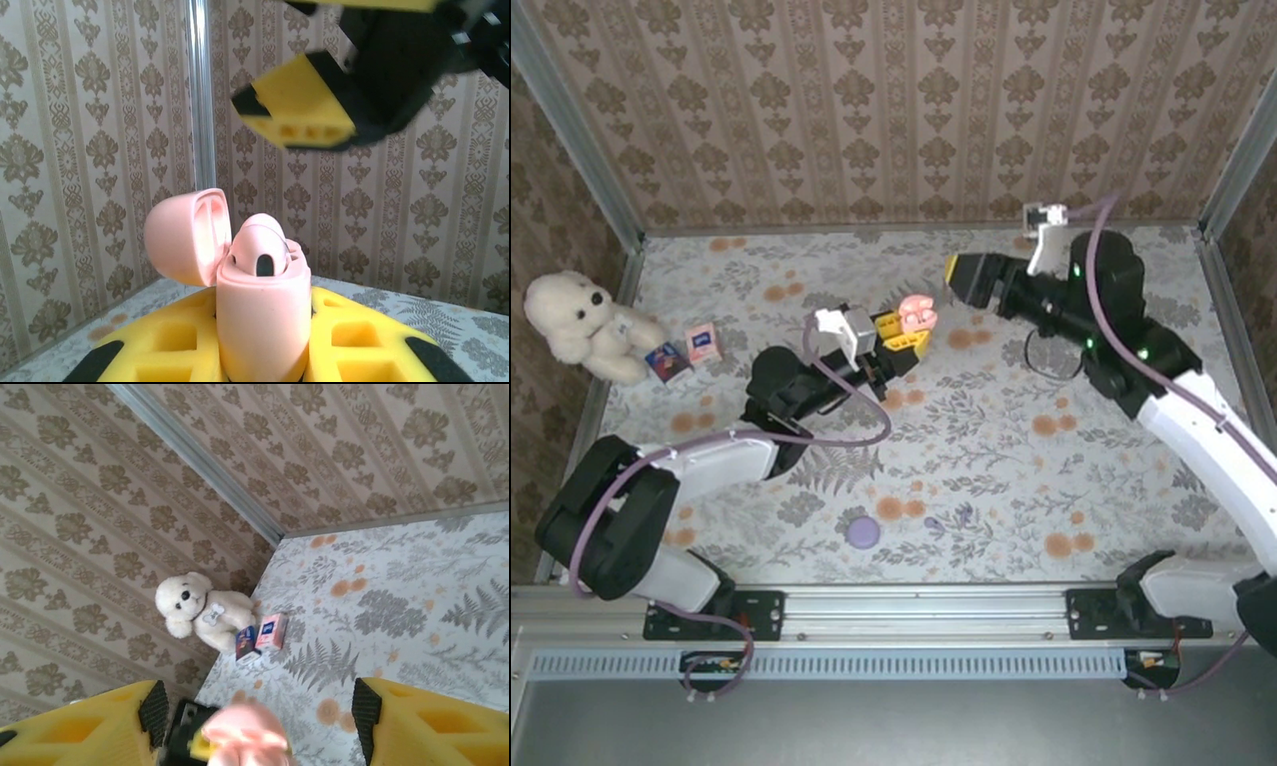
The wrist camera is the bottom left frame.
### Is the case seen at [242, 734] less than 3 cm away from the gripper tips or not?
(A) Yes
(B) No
B

